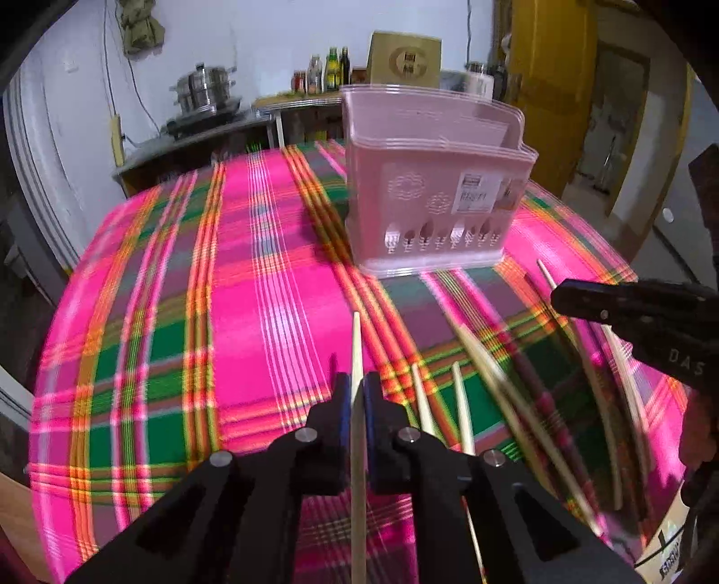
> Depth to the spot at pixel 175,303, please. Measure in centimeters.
20.4
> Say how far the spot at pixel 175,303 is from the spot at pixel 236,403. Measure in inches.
4.6
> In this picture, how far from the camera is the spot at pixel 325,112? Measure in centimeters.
109.7
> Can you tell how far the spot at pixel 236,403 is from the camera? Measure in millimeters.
152
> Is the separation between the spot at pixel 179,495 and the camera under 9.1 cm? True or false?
True.
